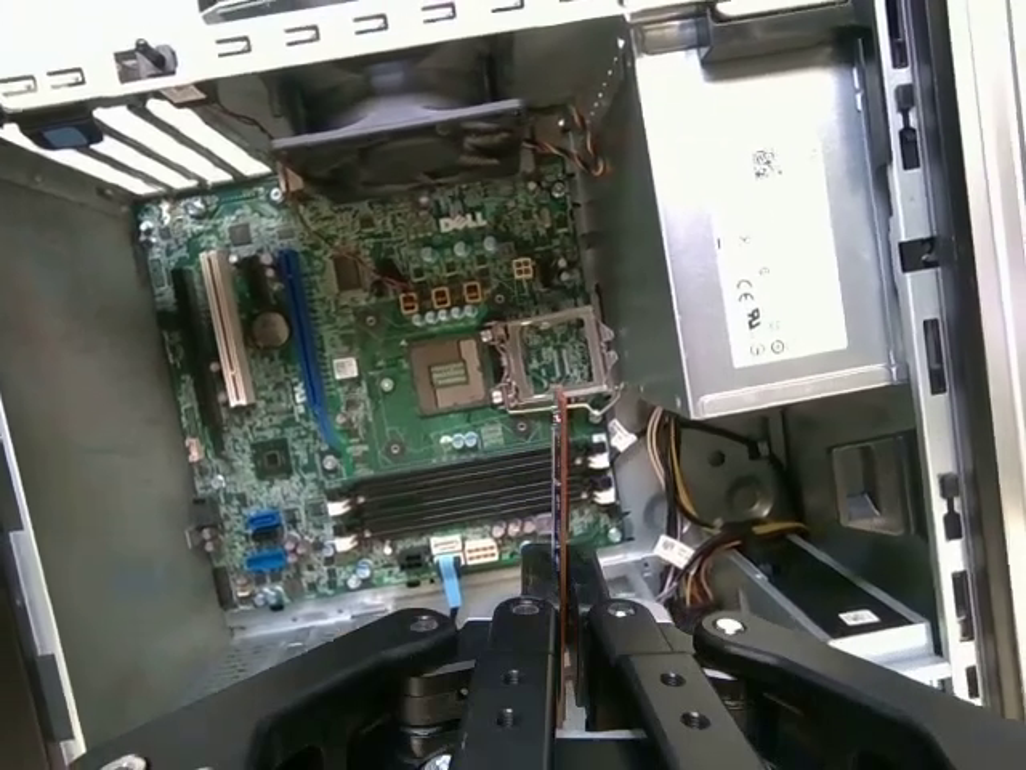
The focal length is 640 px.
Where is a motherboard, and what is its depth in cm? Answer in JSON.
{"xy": [372, 353], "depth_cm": 36.4}
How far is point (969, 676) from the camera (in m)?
0.230
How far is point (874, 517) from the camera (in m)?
0.235
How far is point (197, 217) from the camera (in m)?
0.352
